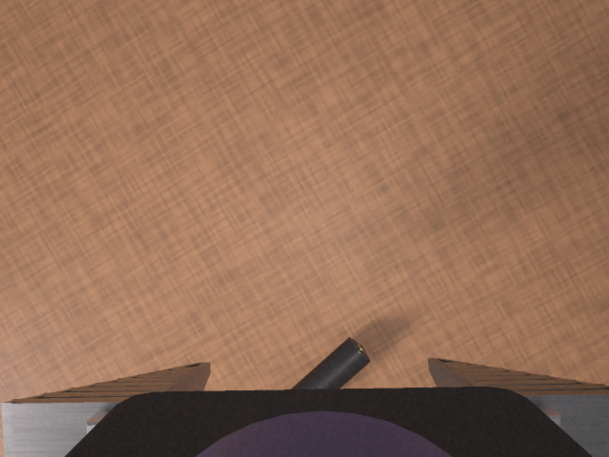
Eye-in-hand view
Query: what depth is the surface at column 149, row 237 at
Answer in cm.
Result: Around 20 cm.
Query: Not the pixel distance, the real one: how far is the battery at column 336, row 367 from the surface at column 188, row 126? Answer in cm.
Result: Around 13 cm.
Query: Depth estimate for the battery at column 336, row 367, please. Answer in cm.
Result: Around 19 cm.
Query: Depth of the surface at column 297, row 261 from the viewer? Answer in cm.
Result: Around 20 cm.
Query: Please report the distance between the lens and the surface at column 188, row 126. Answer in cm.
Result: Around 20 cm.
